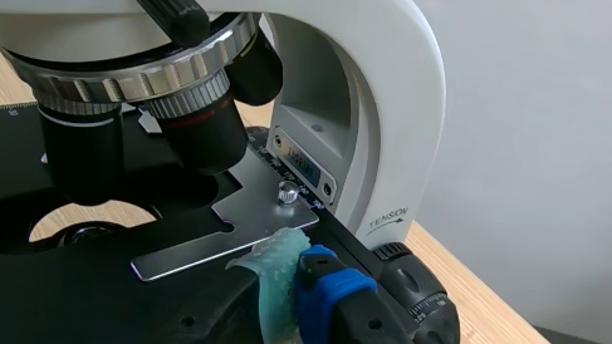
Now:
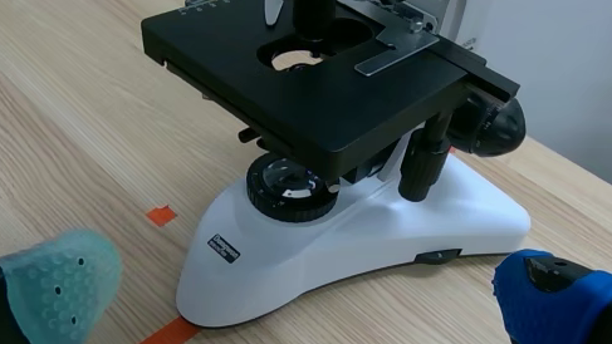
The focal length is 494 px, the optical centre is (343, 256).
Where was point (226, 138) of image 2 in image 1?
hidden
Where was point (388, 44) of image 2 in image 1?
[226, 221]
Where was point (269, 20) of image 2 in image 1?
[44, 156]
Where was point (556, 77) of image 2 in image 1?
[570, 212]
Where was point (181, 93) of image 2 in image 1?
hidden
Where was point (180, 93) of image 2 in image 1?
hidden
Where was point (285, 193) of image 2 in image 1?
out of view
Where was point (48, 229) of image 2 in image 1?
out of view
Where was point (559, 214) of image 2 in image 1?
out of view
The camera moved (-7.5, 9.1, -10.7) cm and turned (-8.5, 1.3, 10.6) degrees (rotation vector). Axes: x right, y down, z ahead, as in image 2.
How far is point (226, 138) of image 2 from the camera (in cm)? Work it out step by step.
Match in image 1: hidden, so can't triangulate
Estimated depth ≈ 49.2 cm
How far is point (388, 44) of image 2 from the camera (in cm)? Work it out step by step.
Match in image 1: (226, 221)
Lens distortion: small
Corrected for the turn = (226, 221) rotated by (8.5, -1.3, -10.6) degrees = (200, 170)
Parallax in x = 200 - 388 = -188 px
Pixels from centre = 200 - 343 = -143 px
Depth = (focal length × move right - pixels from centre × move ahead) / parallax = (494 × (-7.5) - (-143) × (-10.7)) / (-188) = (-3705 - 1530.1) / (-188) = -5235.1 / (-188) = 27.8 cm
